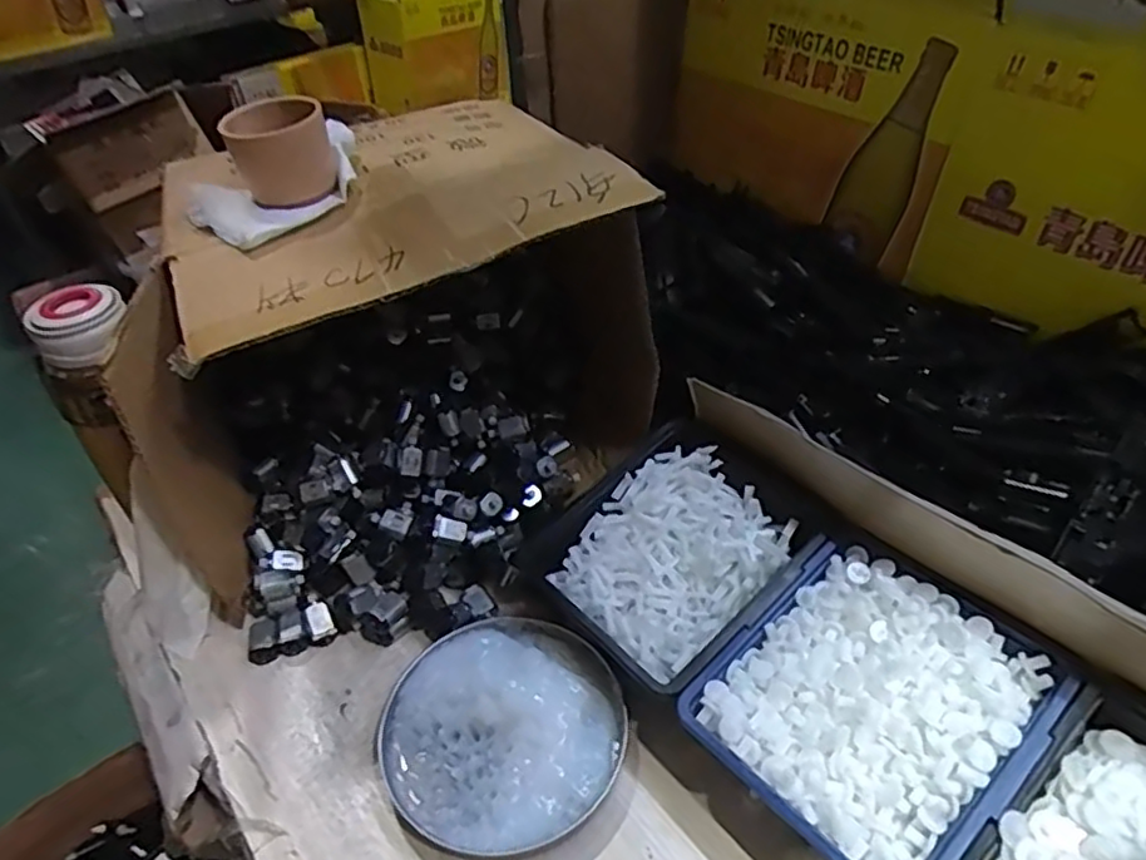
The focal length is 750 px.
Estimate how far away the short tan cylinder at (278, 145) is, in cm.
49.4
